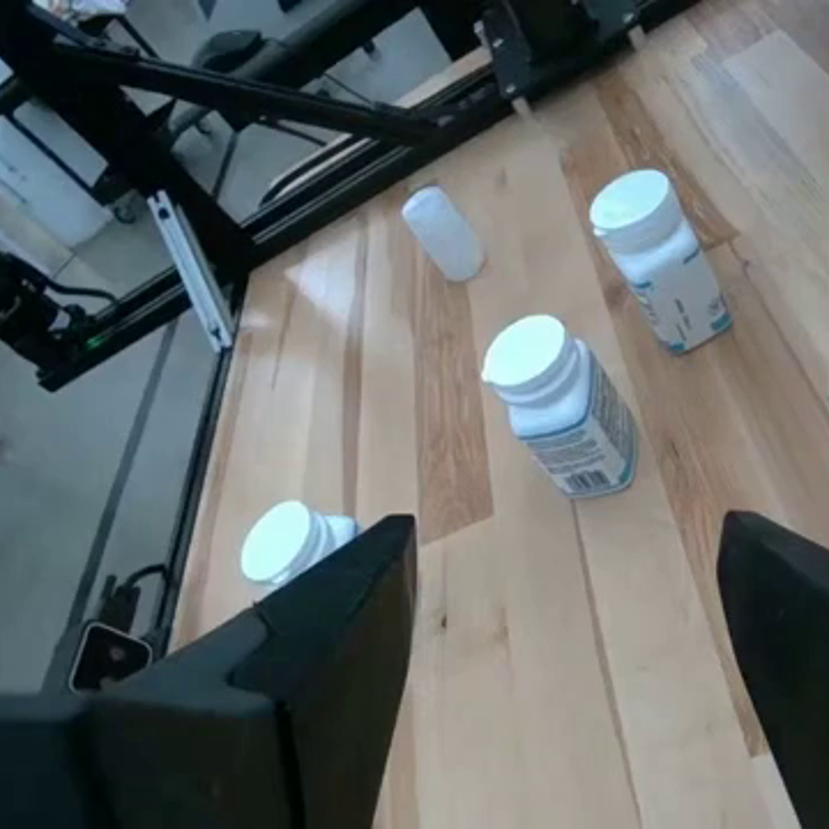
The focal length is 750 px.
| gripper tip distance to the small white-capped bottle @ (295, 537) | 24.3cm. |
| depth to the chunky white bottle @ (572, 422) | 32.2cm. |
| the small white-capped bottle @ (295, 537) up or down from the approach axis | Down. |
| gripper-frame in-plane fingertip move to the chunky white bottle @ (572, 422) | Right by 2.0cm, down by 5.7cm. |
